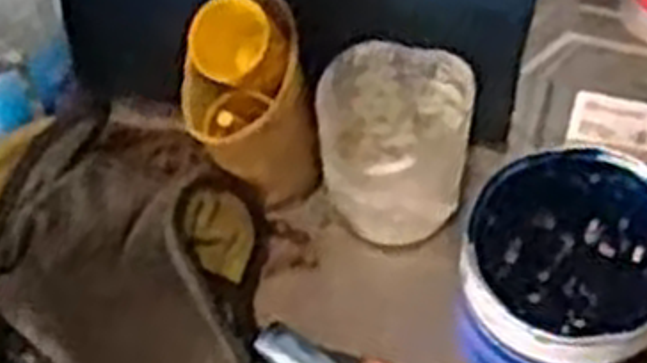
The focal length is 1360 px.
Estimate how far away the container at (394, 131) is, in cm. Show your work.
Endpoints: (394, 42), (394, 249)
Physical size ≈ 10.2 cm
Apparent size = 249 - 42 = 207 px
Depth = focal length · physical size / apparent size = 1360 · 10.2 / 207 = 67.0 cm
